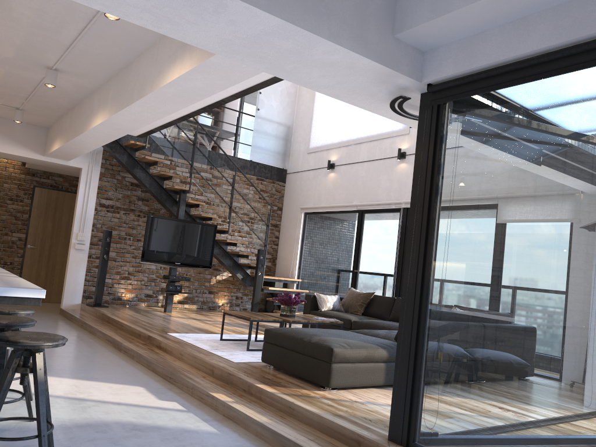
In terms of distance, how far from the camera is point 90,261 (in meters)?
8.38

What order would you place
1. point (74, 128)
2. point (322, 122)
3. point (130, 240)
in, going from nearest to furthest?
point (74, 128), point (130, 240), point (322, 122)

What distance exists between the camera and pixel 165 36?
4.13 meters

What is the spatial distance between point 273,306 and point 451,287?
746 centimetres

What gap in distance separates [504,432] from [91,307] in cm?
689

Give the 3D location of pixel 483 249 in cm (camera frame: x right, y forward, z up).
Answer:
(96, 267, -10)

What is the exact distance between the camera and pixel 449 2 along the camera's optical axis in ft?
8.29

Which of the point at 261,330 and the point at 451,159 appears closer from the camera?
the point at 451,159

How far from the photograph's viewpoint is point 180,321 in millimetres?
7366

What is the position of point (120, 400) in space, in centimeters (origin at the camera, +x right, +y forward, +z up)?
(-133, 385, -126)

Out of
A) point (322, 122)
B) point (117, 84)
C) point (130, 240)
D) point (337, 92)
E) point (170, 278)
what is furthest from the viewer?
point (322, 122)

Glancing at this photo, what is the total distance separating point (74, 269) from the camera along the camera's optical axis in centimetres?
825

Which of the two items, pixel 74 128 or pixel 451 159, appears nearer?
pixel 451 159

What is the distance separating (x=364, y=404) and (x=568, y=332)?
1822 mm

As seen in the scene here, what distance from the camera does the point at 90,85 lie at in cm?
567

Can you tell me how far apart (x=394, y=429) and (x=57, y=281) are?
8.47 m

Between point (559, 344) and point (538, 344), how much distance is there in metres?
0.10

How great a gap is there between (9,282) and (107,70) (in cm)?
333

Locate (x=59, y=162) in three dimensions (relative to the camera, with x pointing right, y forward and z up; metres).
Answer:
(-3.75, 8.11, 1.09)

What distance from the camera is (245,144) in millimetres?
10172

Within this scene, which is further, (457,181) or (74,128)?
(74,128)

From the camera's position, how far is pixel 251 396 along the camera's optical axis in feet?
13.1

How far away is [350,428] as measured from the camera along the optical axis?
3118 mm
